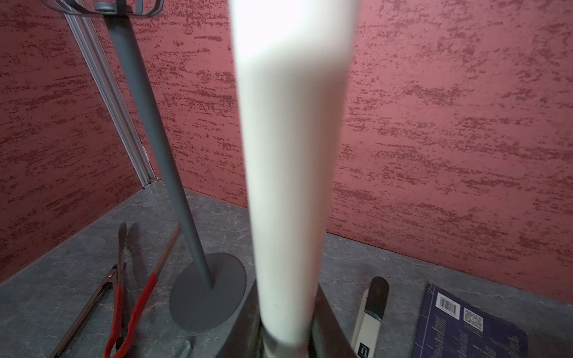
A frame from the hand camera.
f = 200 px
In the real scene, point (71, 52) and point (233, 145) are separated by 44cm, point to point.
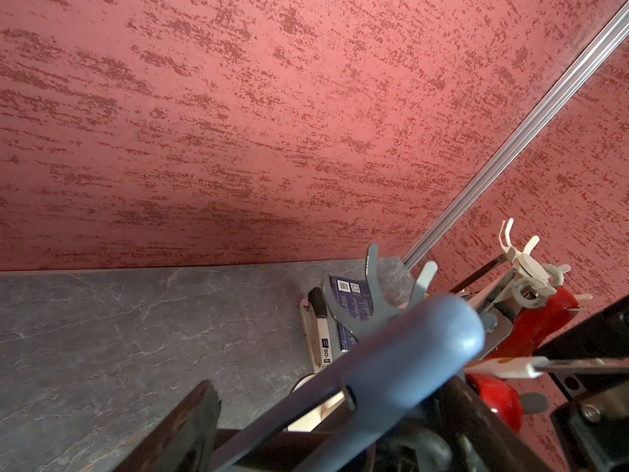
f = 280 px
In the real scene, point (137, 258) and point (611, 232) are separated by 94cm, point to point.
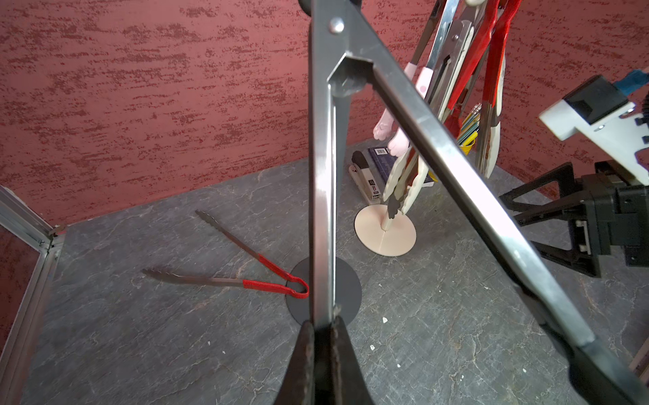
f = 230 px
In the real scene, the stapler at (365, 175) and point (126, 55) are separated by 52cm, point to point.
